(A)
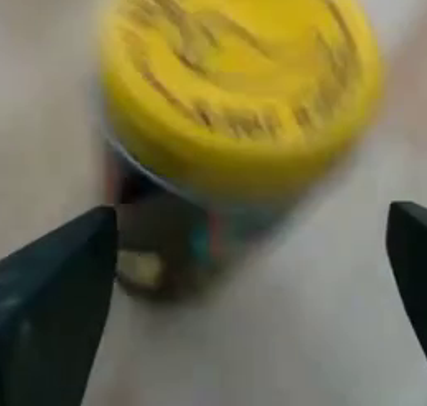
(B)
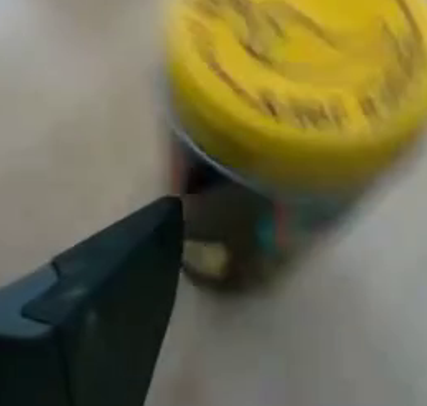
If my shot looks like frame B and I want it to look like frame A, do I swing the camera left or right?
Right.
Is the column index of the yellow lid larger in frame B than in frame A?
Yes.
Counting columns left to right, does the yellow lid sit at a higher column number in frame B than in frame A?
Yes.
